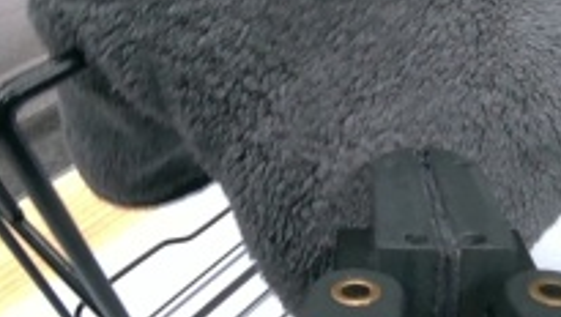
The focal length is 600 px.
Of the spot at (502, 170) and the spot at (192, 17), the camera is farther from the spot at (502, 170).
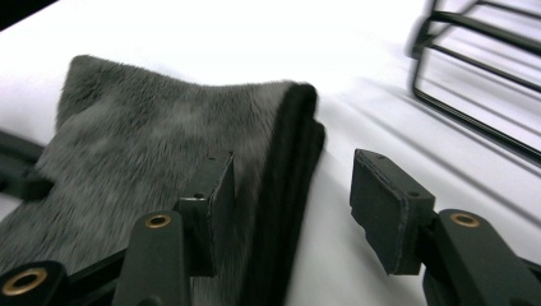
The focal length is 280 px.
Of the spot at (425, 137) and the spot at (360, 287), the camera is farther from the spot at (425, 137).
